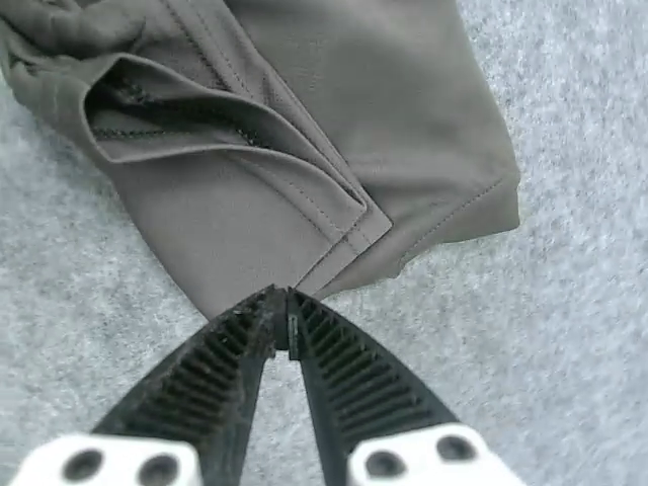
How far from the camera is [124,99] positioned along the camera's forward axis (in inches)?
6.42

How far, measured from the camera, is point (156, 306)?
7.77 inches

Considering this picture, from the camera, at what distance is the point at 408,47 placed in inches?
6.94

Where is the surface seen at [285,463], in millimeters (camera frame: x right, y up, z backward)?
(-17, -115, -235)

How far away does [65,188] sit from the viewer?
17.6 centimetres

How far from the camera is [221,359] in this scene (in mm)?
100

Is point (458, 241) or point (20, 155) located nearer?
point (20, 155)

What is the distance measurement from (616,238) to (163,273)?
0.729ft

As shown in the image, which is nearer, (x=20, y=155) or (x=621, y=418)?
(x=20, y=155)

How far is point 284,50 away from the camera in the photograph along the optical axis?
0.566ft

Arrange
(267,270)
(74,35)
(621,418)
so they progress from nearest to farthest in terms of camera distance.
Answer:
(74,35), (267,270), (621,418)

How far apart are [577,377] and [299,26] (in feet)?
0.775

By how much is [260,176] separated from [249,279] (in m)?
0.045

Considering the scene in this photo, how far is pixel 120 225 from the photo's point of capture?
0.185 m

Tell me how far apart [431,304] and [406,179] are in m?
0.068

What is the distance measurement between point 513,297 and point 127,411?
0.201 metres

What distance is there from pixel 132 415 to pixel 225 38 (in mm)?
135

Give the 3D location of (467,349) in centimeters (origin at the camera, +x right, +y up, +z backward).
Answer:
(7.7, -5.8, -23.7)

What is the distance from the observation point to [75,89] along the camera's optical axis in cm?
13.9

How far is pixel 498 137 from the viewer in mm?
195

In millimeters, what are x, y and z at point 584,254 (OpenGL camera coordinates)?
(136, -9, -235)

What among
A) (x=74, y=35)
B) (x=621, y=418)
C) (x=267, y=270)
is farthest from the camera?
(x=621, y=418)

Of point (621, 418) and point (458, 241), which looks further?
point (621, 418)
